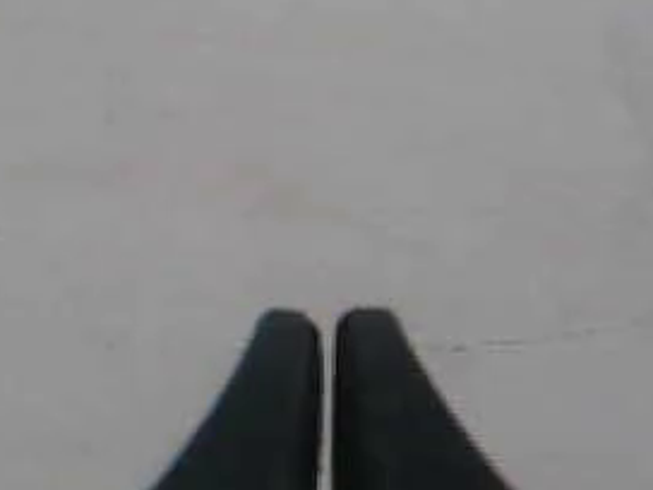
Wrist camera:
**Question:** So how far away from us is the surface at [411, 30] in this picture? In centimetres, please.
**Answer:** It's roughly 48.5 cm from the lens.

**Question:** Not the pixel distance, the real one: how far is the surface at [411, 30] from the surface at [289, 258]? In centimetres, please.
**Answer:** Close to 14.7 cm.

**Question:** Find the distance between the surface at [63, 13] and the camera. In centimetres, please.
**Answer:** Roughly 47.5 cm.

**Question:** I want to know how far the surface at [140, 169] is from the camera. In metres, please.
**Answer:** Estimated at 0.408 m.

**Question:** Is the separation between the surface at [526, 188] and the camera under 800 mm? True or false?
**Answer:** true

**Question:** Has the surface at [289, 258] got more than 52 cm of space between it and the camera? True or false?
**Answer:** false

